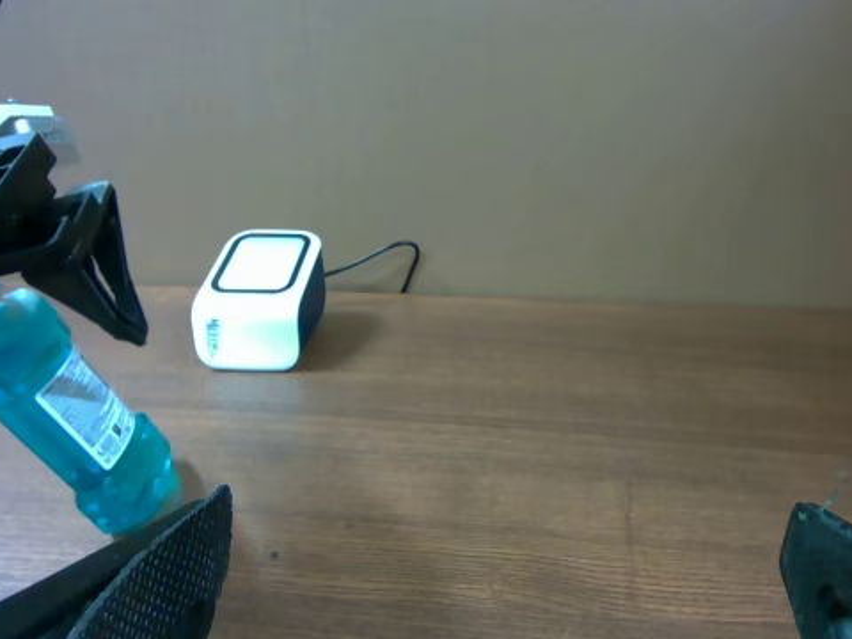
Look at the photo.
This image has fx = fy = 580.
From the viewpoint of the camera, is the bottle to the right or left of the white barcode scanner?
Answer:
left
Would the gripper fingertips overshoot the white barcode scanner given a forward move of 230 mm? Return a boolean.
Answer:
false
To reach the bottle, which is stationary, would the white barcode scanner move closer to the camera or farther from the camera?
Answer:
closer
